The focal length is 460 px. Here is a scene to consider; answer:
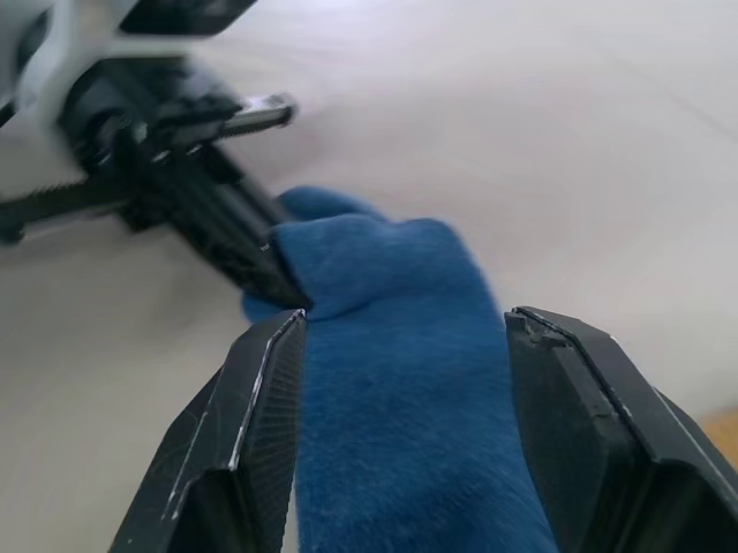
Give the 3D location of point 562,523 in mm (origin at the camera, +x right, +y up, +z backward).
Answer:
(32, -39, -71)

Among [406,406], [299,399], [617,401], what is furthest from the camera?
[406,406]

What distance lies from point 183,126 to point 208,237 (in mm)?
38

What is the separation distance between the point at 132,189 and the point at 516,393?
0.143 metres

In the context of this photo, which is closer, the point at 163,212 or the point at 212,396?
the point at 212,396

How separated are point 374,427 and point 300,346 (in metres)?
0.050

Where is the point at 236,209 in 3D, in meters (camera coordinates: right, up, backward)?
(-0.044, 0.024, -0.158)

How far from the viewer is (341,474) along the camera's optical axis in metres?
0.124

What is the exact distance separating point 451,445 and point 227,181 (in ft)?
0.399

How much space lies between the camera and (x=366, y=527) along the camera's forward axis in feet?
0.379

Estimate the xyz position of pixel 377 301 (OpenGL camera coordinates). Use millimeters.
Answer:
(5, -9, -163)

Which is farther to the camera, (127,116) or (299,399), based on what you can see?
(127,116)

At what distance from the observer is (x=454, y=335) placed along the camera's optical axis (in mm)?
156

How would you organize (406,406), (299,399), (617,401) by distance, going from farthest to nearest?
(406,406) > (299,399) > (617,401)

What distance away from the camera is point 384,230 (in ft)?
0.554

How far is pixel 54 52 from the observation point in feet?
0.465

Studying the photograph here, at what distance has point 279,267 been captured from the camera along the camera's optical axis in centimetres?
15.5

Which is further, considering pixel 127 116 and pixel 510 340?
pixel 127 116

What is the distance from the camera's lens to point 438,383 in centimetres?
14.4

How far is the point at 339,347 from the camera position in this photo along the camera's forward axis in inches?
5.95

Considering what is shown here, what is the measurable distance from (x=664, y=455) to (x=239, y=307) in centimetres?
14.5

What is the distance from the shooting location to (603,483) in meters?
0.061
